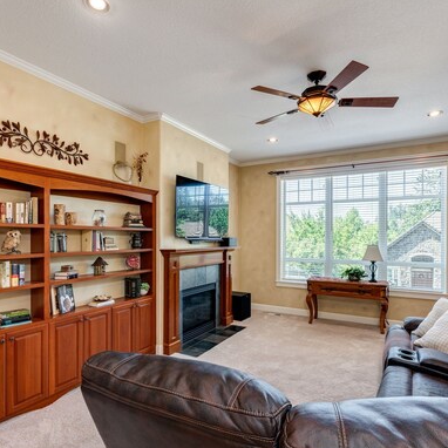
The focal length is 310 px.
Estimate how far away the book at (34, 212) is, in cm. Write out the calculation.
Edges: (34, 196), (34, 224)
Physical size ≈ 23.6 cm
Apparent size = 224 - 196 = 28 px
Distance from the camera = focal length · physical size / apparent size = 310 · 23.6 / 28 = 261.3 cm
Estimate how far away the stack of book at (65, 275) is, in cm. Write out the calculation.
Edges: (53, 275), (78, 274)
Physical size ≈ 24.8 cm
Apparent size = √((78 - 53)² + (275 - 274)²) = 25 px
Distance from the camera = focal length · physical size / apparent size = 310 · 24.8 / 25 = 307.5 cm
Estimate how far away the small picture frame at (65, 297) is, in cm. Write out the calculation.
Edges: (62, 284), (67, 313)
Physical size ≈ 27.6 cm
Apparent size = √((67 - 62)² + (313 - 284)²) = 29 px
Distance from the camera = focal length · physical size / apparent size = 310 · 27.6 / 29 = 295.0 cm
